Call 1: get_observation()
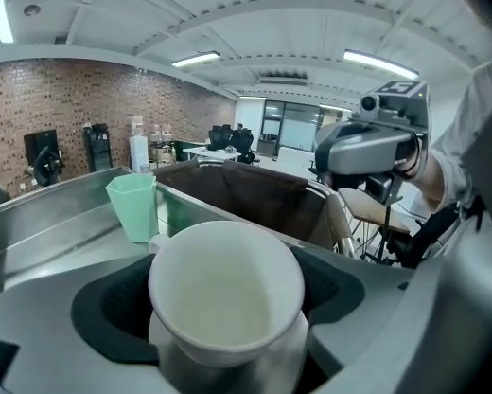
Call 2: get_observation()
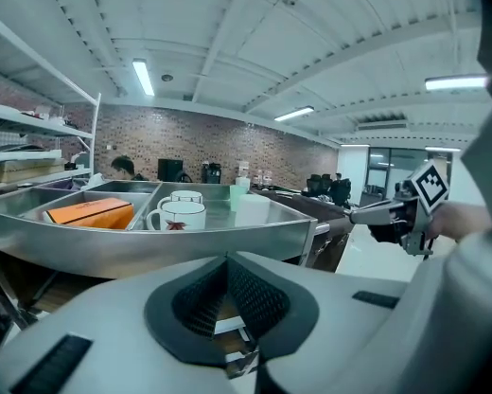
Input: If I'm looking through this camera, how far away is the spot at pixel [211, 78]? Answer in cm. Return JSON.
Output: {"estimate_cm": 205}
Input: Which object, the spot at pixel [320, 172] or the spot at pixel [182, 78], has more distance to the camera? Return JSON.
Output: {"estimate": "spot at pixel [320, 172]"}
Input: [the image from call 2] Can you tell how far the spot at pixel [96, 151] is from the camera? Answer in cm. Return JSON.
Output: {"estimate_cm": 208}
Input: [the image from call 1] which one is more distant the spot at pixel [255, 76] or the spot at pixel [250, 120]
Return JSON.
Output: {"estimate": "spot at pixel [250, 120]"}
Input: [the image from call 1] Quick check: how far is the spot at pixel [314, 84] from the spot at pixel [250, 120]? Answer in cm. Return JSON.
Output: {"estimate_cm": 276}
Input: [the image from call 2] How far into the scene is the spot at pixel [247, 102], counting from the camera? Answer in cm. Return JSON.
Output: {"estimate_cm": 335}
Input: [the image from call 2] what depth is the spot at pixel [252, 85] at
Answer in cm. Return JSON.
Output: {"estimate_cm": 250}
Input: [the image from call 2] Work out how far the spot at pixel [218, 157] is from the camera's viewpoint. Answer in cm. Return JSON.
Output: {"estimate_cm": 362}
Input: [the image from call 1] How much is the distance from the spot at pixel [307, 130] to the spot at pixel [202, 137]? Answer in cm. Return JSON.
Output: {"estimate_cm": 439}
